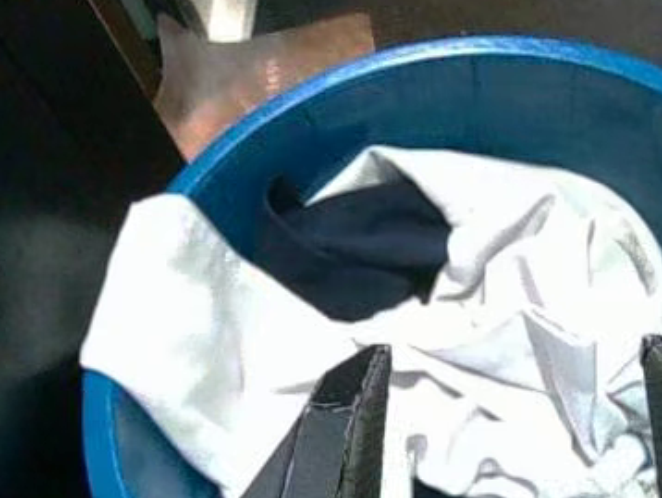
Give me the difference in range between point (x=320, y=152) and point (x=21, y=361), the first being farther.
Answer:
77 mm
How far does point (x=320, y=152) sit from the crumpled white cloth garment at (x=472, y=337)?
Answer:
122 mm
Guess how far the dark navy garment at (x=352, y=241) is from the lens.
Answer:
388 mm
